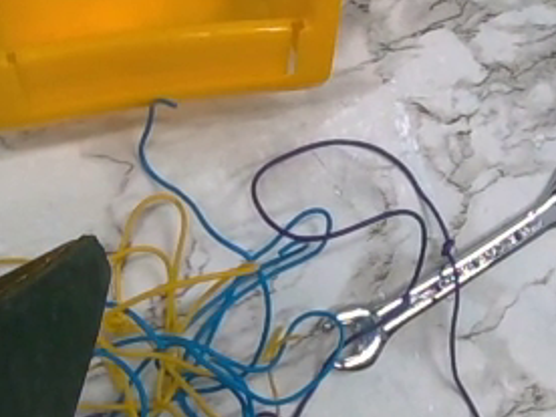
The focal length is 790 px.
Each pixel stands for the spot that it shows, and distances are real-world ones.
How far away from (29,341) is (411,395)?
0.22 metres

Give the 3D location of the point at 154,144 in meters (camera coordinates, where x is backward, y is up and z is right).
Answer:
(-0.299, 0.024, -0.045)

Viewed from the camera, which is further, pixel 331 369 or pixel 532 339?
pixel 532 339

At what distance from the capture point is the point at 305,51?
27.4 centimetres

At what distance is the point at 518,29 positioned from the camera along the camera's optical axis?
34.6 centimetres

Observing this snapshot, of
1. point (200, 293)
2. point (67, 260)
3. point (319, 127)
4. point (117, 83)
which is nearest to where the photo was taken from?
point (67, 260)

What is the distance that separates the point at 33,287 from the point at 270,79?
0.567 ft

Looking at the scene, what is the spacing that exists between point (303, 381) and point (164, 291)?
0.203 feet

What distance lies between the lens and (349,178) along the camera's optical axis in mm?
316

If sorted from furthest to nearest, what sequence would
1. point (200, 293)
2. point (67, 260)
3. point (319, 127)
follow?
point (319, 127) → point (200, 293) → point (67, 260)

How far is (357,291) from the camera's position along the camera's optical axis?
1.017 ft

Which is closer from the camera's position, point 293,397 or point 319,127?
point 293,397

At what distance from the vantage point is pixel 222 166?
0.30 m

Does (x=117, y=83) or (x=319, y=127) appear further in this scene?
(x=319, y=127)

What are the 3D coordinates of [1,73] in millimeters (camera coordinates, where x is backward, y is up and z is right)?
(-244, 41, -82)

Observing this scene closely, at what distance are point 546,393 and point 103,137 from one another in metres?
0.21

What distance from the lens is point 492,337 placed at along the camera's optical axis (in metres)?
0.32

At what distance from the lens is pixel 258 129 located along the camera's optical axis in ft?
1.01

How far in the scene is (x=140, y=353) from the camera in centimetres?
27.2

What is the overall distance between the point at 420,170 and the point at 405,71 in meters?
0.04

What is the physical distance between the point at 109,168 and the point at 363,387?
0.13 meters

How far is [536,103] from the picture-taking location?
0.34m

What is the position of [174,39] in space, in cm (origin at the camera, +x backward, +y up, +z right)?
(-26.0, 5.5, -3.3)
